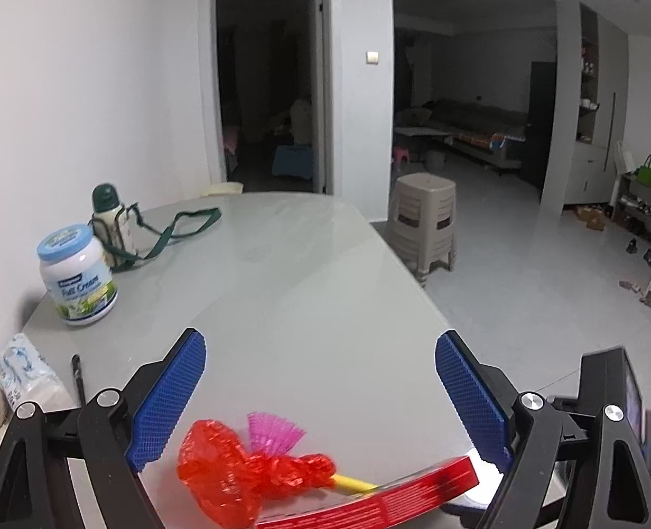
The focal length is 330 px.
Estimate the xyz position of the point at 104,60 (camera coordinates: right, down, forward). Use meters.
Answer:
(-0.793, -0.714, 0.782)

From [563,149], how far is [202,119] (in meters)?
3.362

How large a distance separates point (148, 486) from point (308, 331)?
0.333 m

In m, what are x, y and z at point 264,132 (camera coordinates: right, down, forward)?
(-0.882, -1.892, 4.354)

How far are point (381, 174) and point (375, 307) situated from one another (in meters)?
1.889

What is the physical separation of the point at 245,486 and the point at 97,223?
24.29 inches

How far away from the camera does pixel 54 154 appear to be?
1.959ft

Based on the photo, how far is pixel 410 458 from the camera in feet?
1.028

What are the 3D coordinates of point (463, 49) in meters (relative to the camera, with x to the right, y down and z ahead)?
(2.618, -3.972, 4.680)

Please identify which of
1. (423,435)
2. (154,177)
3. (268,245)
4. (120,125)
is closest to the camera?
(423,435)

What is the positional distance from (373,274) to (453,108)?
6070mm

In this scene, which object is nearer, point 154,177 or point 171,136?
point 154,177

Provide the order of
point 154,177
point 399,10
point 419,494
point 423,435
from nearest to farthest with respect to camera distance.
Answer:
point 419,494
point 423,435
point 154,177
point 399,10

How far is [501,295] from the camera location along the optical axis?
5.713 feet

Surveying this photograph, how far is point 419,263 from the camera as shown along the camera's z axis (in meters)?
1.773

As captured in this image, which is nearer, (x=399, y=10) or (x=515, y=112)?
(x=515, y=112)

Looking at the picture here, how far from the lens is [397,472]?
30.0cm

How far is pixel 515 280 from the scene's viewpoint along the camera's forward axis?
1.856 m

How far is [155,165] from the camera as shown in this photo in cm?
148.4

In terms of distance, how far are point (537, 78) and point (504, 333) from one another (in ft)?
11.922

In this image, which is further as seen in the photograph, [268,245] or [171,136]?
[171,136]

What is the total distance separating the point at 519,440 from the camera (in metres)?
0.065

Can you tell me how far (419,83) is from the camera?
19.817ft
